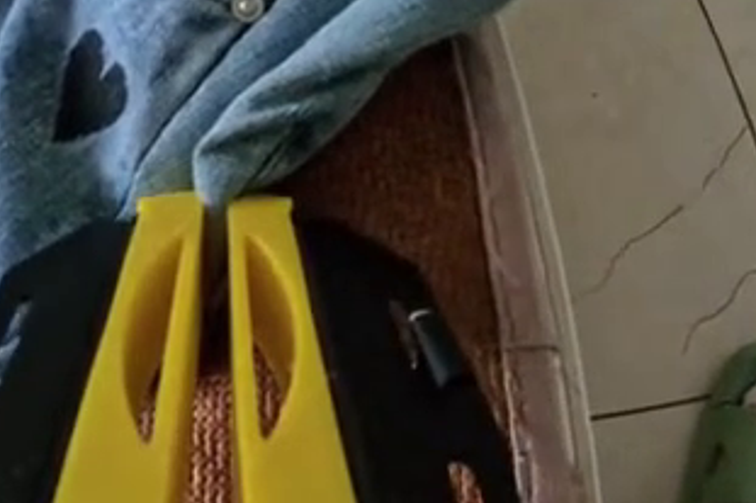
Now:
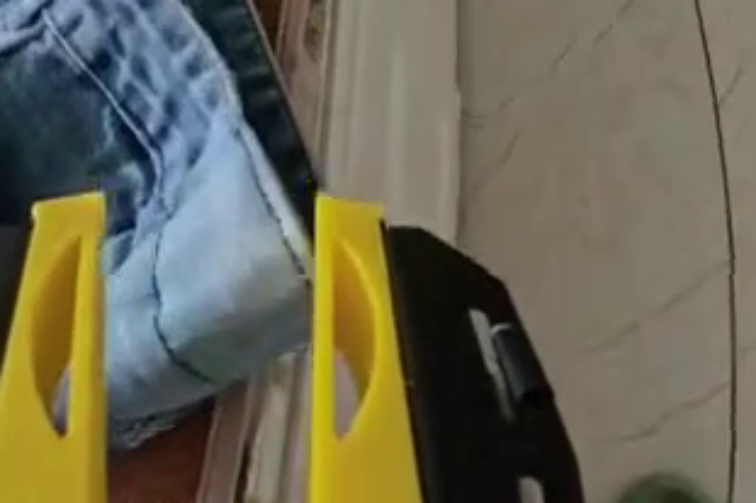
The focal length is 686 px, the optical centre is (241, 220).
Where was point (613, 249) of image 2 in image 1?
[635, 135]
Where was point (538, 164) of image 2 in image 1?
[539, 69]
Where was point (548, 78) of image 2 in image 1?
out of view
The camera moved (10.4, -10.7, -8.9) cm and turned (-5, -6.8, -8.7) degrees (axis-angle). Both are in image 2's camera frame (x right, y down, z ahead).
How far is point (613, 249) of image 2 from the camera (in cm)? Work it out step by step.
Match in image 1: (635, 135)
Lens distortion: too large to triangulate
Depth by eye ≈ 69.8 cm
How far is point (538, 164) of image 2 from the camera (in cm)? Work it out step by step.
Match in image 1: (539, 69)
Lens distortion: too large to triangulate
Depth by eye ≈ 76.3 cm
